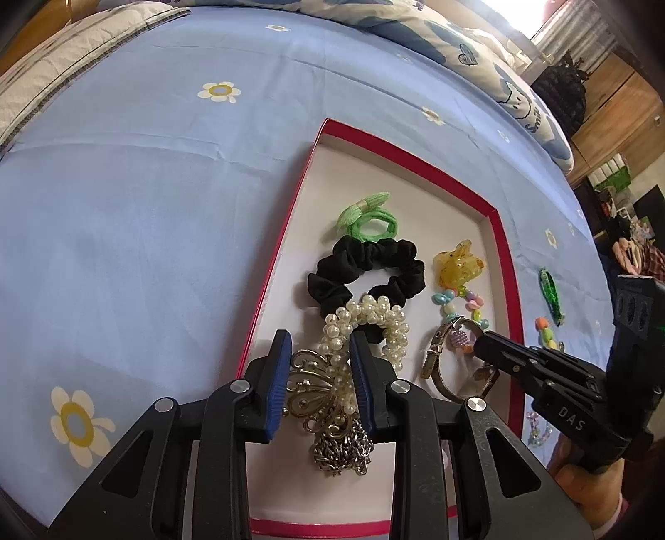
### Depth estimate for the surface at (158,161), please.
It's roughly 151 millimetres from the lens.

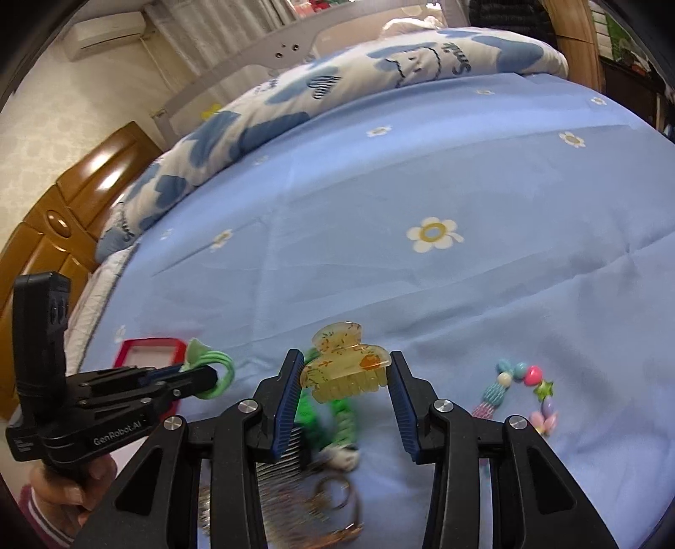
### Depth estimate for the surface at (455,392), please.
It's roughly 140 millimetres from the lens.

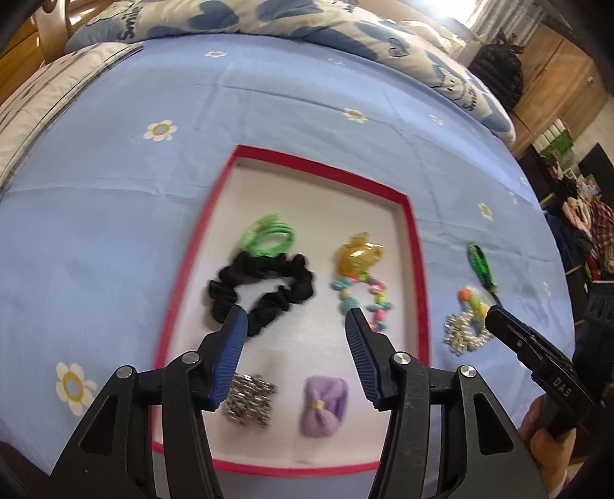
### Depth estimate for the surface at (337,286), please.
It's roughly 208 millimetres from the lens.

